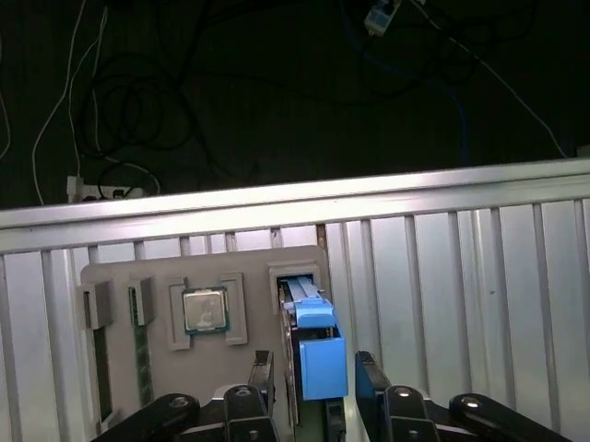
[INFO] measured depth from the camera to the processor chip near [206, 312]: 296 mm.
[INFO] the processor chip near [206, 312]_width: 34 mm.
